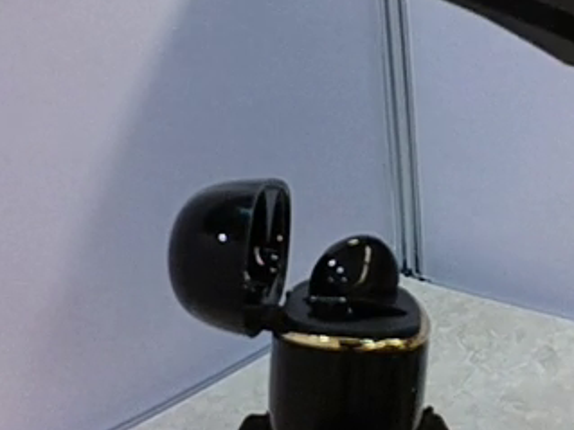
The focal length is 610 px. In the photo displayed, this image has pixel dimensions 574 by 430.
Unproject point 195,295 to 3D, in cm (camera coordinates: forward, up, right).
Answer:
(8.1, -1.1, -1.2)

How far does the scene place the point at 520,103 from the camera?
0.777 meters

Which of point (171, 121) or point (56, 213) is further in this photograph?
point (171, 121)

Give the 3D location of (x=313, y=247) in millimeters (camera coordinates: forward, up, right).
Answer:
(860, -45, 37)

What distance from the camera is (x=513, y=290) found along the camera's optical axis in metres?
0.881

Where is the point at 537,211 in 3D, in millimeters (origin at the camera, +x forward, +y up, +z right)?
(809, -1, 347)

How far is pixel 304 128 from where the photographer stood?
0.808m

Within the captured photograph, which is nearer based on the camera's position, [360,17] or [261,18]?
[261,18]

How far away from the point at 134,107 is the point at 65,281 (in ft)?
0.647

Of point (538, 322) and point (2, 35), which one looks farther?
point (538, 322)

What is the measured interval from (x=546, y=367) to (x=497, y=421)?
114 millimetres

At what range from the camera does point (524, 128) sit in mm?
784

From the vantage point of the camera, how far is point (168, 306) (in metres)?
0.710

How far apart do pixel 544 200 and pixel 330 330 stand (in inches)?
31.37

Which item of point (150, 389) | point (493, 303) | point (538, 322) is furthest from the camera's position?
point (493, 303)

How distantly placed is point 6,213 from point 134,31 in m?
0.229

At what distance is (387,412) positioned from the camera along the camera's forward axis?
79 mm

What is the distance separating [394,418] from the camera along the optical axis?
0.263ft

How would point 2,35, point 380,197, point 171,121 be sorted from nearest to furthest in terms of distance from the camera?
point 2,35
point 171,121
point 380,197

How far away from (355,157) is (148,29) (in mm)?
379

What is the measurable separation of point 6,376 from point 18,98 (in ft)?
0.928

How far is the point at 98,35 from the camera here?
58.5 centimetres

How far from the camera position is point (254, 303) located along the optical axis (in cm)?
8.1
